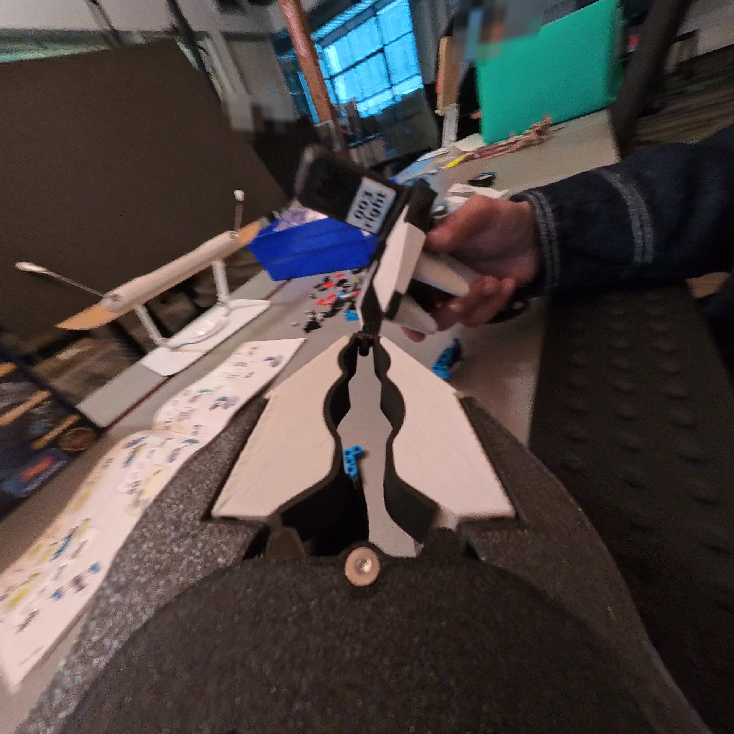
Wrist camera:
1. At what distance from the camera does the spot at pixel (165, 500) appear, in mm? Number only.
66
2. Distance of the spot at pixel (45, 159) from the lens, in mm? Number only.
384
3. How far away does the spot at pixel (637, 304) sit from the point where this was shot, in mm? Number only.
245
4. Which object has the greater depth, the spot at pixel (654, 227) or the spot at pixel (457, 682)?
spot at pixel (654, 227)
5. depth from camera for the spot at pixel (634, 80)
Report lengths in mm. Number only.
737
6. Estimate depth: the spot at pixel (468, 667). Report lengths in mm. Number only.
41
